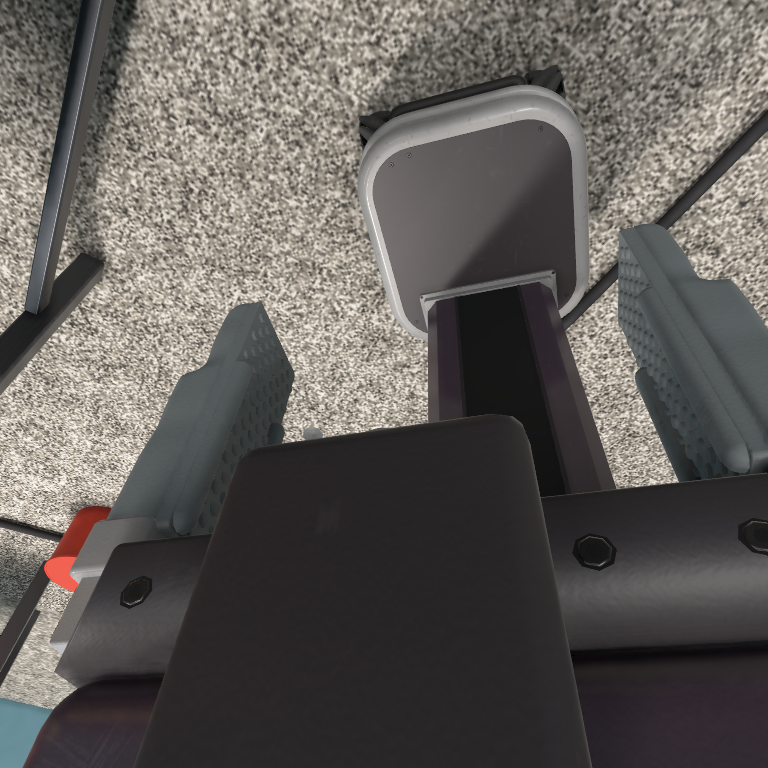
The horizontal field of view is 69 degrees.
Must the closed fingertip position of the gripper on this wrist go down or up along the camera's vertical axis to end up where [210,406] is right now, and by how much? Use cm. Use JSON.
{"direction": "down", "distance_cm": 2.6}

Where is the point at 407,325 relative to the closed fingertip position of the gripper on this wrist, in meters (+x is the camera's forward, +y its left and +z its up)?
(1.027, -0.035, 0.103)

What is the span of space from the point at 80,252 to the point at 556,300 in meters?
1.14

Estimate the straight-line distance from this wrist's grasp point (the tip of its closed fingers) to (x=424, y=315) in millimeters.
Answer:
1008

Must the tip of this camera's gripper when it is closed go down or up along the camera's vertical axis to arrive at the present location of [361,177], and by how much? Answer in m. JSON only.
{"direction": "up", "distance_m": 0.345}

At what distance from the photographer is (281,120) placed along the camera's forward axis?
3.810 feet

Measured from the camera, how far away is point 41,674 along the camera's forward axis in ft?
10.44

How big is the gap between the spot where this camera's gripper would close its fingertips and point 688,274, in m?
0.06

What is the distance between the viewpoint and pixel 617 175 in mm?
1197

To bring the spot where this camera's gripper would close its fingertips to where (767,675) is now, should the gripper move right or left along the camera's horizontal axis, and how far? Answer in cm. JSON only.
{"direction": "right", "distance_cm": 2.0}

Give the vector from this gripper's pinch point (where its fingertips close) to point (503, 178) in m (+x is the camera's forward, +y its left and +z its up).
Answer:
(0.814, -0.192, 0.336)

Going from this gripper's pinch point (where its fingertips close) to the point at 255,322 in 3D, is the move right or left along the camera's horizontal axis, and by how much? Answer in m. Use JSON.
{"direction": "left", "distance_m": 0.050}

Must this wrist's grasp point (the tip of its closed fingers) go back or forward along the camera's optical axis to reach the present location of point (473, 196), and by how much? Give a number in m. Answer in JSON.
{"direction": "forward", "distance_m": 0.837}

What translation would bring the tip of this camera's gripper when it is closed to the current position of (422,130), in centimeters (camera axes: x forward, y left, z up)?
(77.5, -4.9, 40.1)

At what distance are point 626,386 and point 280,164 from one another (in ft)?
3.57

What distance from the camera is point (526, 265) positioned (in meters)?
1.07

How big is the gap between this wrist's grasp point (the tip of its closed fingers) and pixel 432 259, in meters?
0.95

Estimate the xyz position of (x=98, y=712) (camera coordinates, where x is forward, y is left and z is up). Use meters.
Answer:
(0.065, 0.033, -0.038)

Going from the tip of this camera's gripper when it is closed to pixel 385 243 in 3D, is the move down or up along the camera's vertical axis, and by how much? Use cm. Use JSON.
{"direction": "up", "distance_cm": 24.6}

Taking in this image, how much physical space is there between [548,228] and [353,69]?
0.49m
